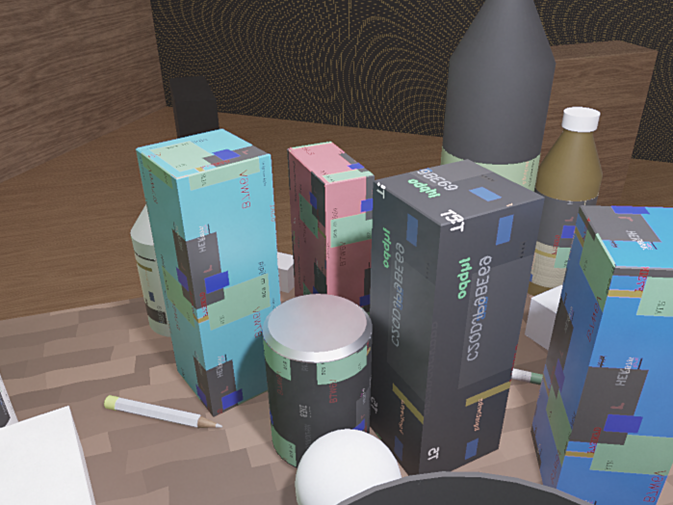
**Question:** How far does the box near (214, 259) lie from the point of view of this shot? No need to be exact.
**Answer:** 42cm.

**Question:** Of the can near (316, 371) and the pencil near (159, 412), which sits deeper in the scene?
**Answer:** The pencil.

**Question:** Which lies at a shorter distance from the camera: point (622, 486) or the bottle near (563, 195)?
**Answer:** Point (622, 486).

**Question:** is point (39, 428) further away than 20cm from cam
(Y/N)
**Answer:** Y.

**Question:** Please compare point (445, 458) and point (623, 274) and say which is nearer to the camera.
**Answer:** Point (623, 274).

